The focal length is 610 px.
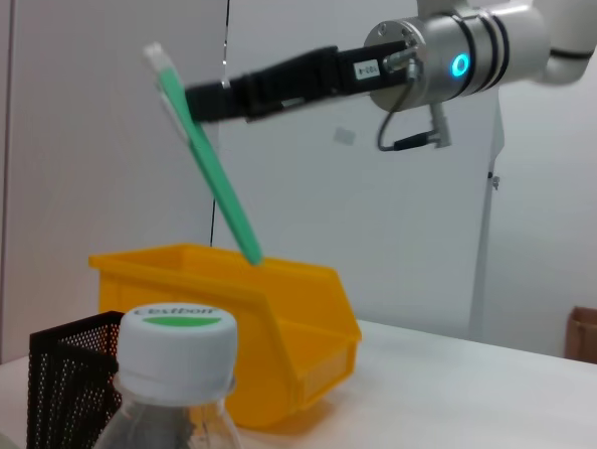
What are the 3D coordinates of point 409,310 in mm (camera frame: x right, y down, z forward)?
(159, 123, 878)

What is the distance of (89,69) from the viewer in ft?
2.17

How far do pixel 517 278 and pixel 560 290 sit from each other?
14.9cm

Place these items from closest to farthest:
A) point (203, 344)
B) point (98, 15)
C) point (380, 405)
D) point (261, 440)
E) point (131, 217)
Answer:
point (203, 344) → point (261, 440) → point (380, 405) → point (98, 15) → point (131, 217)

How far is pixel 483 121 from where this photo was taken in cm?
83.1

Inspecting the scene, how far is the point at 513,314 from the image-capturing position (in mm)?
2278

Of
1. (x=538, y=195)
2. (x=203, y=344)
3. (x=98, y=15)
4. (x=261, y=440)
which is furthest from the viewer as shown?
(x=538, y=195)

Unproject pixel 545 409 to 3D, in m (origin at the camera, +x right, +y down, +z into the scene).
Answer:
(0.243, 0.182, 0.610)

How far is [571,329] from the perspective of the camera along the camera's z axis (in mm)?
2170

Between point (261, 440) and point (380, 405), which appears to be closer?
point (261, 440)

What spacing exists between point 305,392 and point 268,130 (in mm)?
514

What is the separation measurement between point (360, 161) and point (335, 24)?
0.20m

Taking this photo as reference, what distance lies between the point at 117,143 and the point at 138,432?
1.967 ft

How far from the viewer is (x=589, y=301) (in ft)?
7.19

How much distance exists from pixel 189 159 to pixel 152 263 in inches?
11.14

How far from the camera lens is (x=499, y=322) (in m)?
2.30

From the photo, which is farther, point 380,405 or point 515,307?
point 515,307

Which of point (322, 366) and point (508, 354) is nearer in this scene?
point (322, 366)

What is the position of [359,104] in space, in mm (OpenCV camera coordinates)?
(86, -171, 872)

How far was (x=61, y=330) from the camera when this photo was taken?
375mm

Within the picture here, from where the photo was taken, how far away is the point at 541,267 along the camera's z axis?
2234 millimetres

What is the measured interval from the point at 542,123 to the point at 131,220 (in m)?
1.84

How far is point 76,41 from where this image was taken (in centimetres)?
63.9
